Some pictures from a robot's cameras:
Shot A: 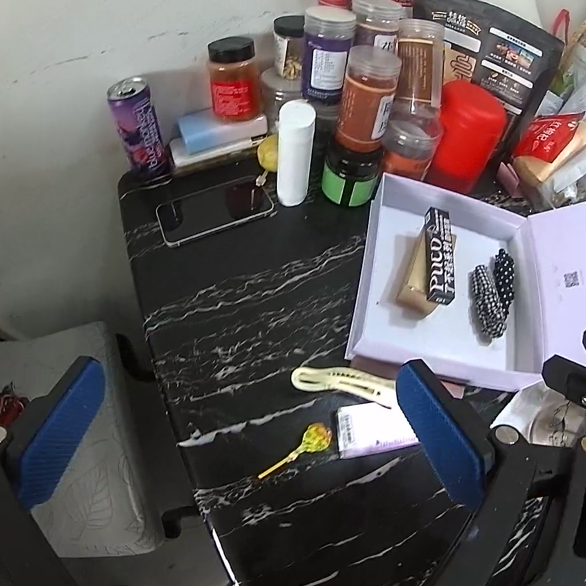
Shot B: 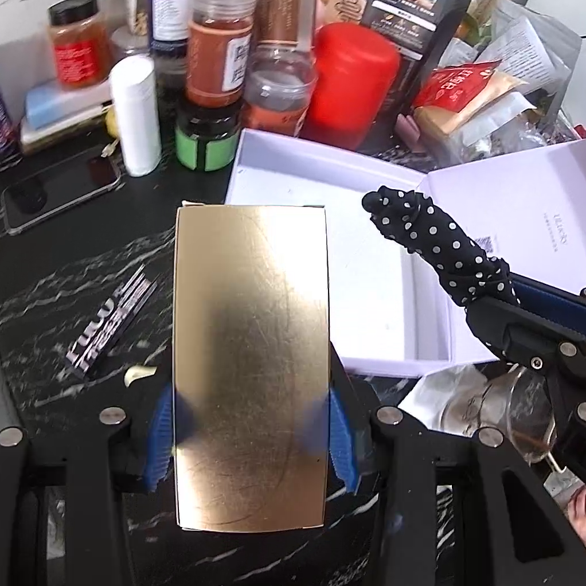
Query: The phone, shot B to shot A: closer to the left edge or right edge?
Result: right edge
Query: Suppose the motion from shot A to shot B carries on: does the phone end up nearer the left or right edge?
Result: left
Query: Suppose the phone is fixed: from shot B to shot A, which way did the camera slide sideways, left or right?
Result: left
